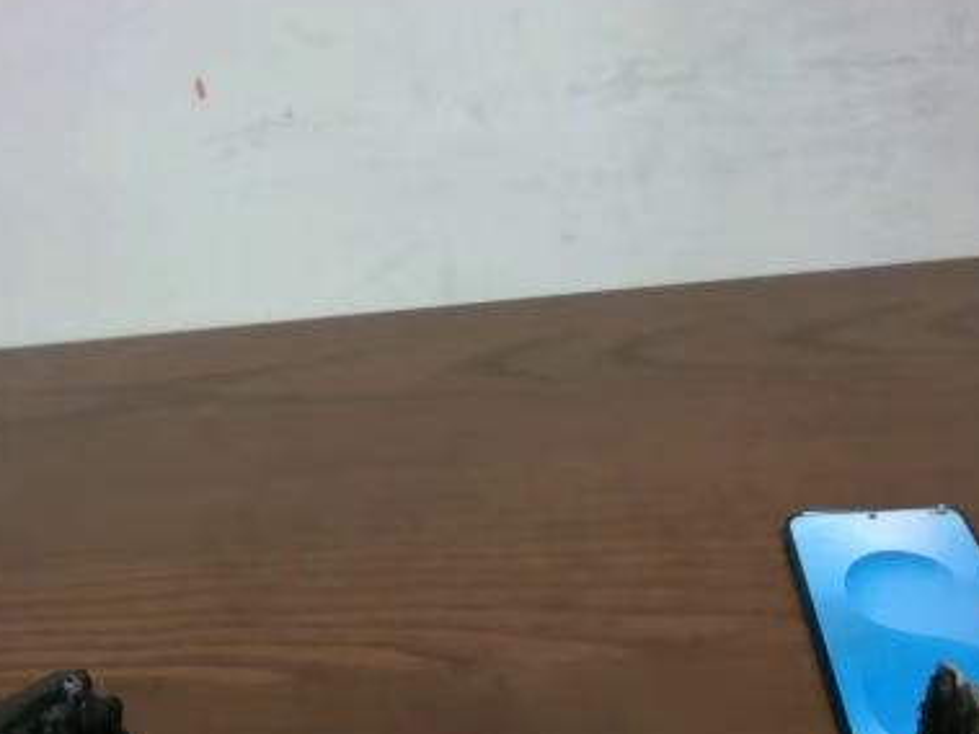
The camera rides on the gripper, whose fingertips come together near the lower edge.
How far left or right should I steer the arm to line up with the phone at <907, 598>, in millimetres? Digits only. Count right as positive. 146
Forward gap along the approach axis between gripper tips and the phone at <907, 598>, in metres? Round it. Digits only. 0.19
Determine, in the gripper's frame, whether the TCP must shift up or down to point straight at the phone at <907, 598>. down
